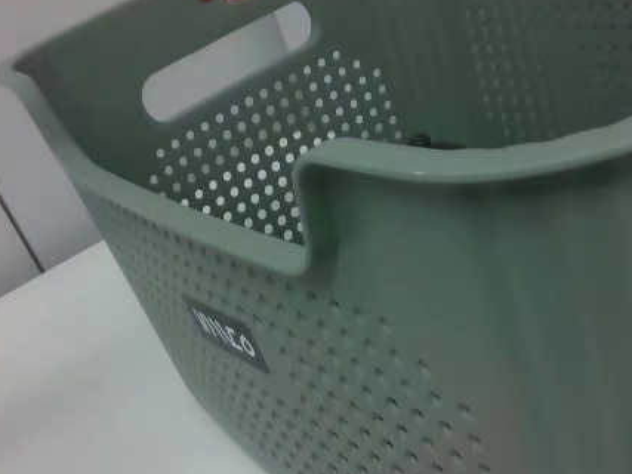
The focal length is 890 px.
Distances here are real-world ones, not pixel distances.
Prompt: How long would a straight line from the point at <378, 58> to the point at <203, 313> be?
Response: Around 10.1 inches

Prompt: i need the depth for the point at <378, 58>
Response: Around 21.0 inches

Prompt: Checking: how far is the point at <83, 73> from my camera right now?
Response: Around 17.4 inches

